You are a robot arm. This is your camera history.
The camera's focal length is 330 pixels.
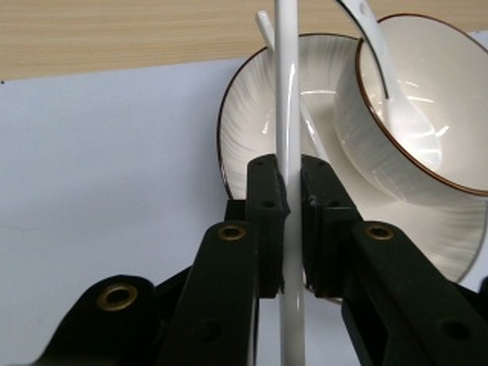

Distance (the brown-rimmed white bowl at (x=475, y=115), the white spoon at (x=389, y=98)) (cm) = 6.1
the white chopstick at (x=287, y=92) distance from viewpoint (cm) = 10.1
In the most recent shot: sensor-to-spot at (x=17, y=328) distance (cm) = 15.4
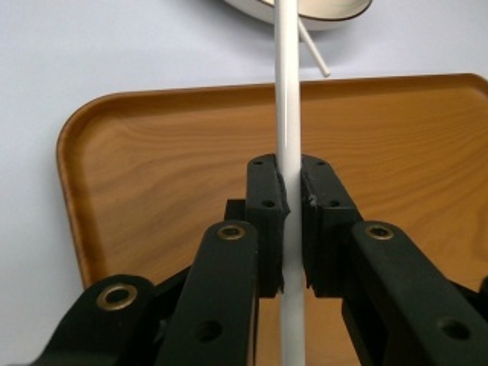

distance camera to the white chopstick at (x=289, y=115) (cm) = 10.1
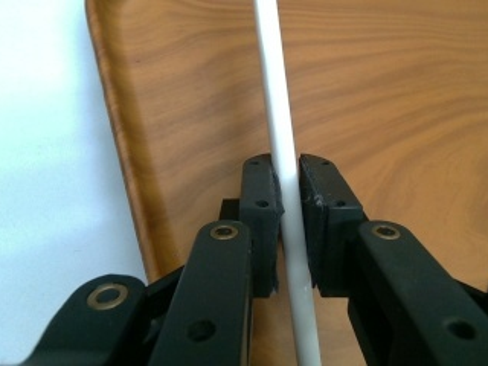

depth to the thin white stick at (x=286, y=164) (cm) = 9.1
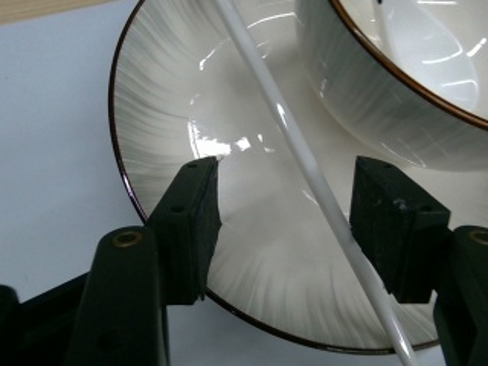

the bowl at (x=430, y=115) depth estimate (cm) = 8.1
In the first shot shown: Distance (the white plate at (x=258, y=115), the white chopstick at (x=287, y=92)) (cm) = 11.1
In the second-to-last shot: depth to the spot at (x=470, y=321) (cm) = 4.8
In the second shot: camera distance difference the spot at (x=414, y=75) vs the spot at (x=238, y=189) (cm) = 9.2
